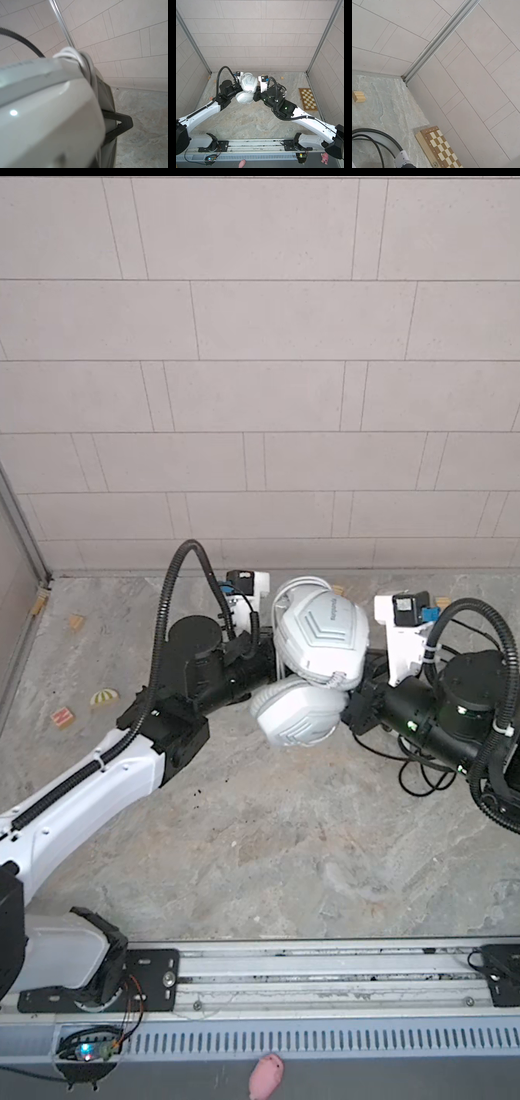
In terms of distance to the camera, between the surface at <412, 76> and the surface at <481, 18> the larger belongs to the surface at <412, 76>.
From the lens, the surface at <432, 153> is about 57.9 centimetres away.
From the look of it, the surface at <483, 110> is 71.4 centimetres from the camera.
The surface at <352, 96> lies at roughly 54.1 centimetres from the camera.
From the look of it, the surface at <427, 143> is 59.3 centimetres from the camera.
From the viewpoint of this photo, the surface at <463, 105> is 75.6 centimetres away.
The actual distance between the surface at <483, 110> and the surface at <463, 105> is close to 8.7 centimetres.
Between the surface at <412, 76> and the surface at <427, 143>, the distance is 37.0 centimetres.
